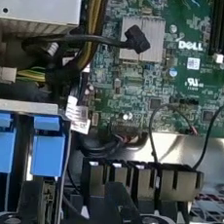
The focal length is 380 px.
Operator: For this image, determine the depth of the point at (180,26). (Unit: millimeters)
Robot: 410 mm, roughly.
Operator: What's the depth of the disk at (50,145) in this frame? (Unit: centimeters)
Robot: Roughly 25.0 cm from the viewpoint.
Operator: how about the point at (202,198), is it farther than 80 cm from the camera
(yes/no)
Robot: no
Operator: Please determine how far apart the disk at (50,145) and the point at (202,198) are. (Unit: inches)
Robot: Approximately 8.9 in.
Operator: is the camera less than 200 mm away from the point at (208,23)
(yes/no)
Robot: no
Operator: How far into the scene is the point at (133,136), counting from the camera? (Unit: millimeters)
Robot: 410 mm, roughly.
